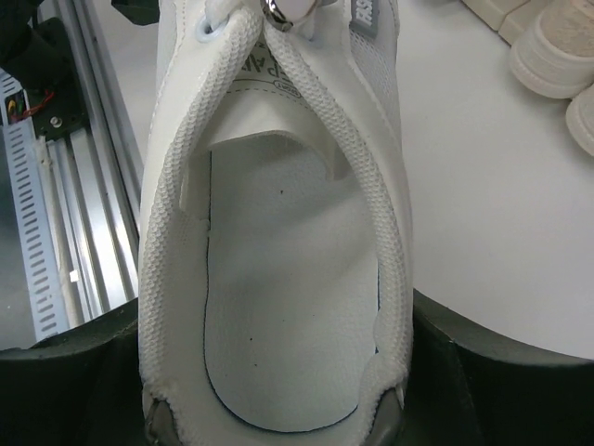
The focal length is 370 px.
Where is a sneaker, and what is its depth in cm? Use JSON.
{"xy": [275, 320], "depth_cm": 12.0}
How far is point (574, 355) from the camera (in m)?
0.30
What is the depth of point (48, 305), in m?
0.40
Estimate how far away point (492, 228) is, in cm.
34.3
